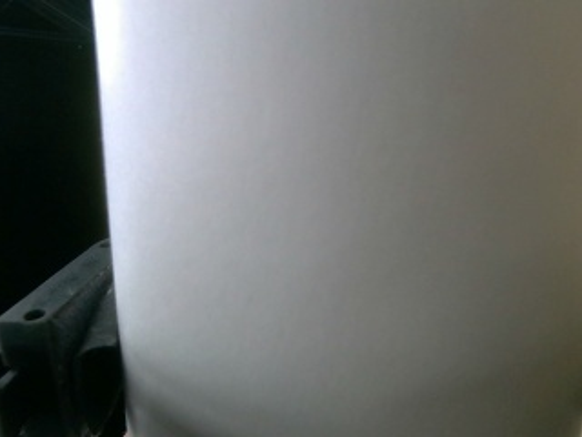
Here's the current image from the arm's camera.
Q: From this vantage point, how far off is the surface at 164,394 (centimetres)? No need to be exact. Answer in a sentence.
A: Seen from the camera, the surface at 164,394 lies at a depth of 6 cm.
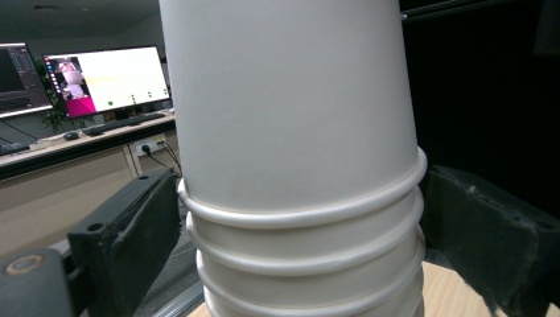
Q: From this vantage point, how far off is the surface at 388,263 (centimetres)? No need to be exact. Answer in a sentence.
A: Seen from the camera, the surface at 388,263 lies at a depth of 7 cm.
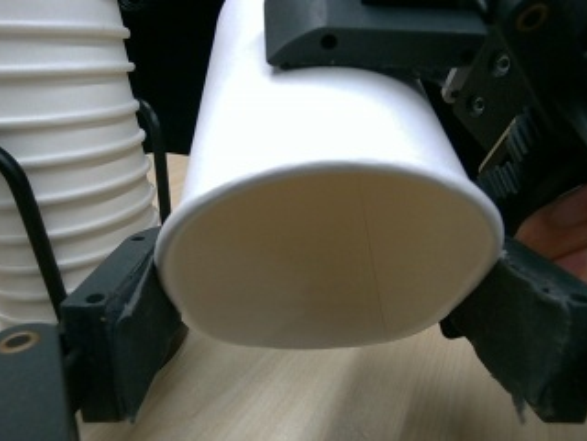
Q: From this vantage point, how far off is the surface at 224,278 (centimetres)? No need to be exact. Answer in a sentence.
A: Seen from the camera, the surface at 224,278 lies at a depth of 8 cm.
